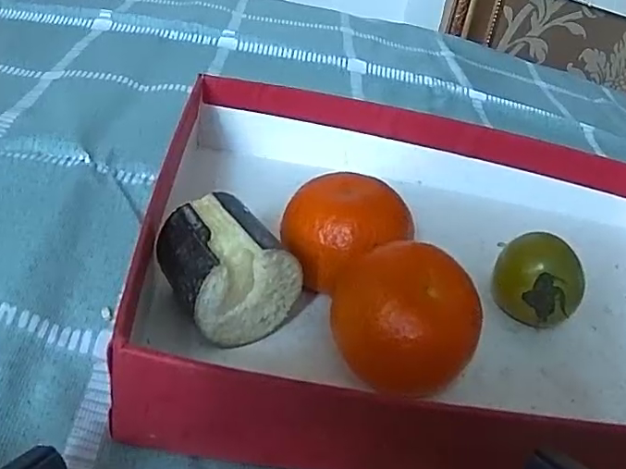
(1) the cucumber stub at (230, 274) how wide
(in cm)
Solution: 4.6
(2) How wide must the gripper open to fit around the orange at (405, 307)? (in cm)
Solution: 4.3
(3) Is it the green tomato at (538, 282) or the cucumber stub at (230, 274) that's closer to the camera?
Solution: cucumber stub
